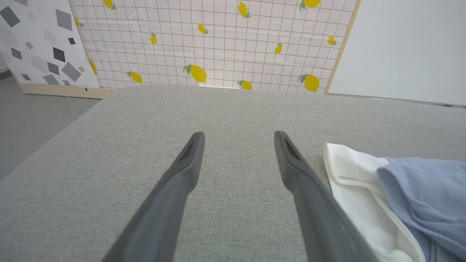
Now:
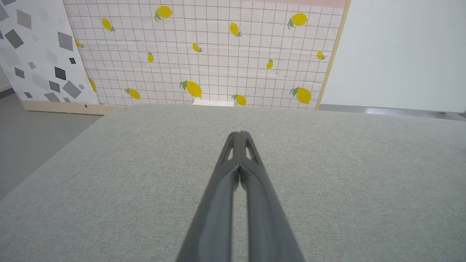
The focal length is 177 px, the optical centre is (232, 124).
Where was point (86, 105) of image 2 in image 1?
[86, 89]
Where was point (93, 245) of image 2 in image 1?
[106, 229]
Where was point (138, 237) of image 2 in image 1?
hidden
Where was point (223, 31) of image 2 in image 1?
[231, 11]
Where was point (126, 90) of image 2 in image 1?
[128, 73]
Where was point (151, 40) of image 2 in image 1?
[154, 20]
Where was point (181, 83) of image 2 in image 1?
[185, 67]
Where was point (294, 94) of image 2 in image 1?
[302, 81]
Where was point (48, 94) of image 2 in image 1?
[47, 76]
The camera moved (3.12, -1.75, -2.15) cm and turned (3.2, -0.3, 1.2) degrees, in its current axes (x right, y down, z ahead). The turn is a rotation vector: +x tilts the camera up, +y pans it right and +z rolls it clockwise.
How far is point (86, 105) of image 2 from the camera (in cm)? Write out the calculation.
Same point in image 1: (86, 89)
Lens distortion: too large to triangulate
Depth: about 107.0 cm
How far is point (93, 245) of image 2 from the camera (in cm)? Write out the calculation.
Same point in image 1: (106, 229)
Lens distortion: too large to triangulate
Depth: about 18.2 cm
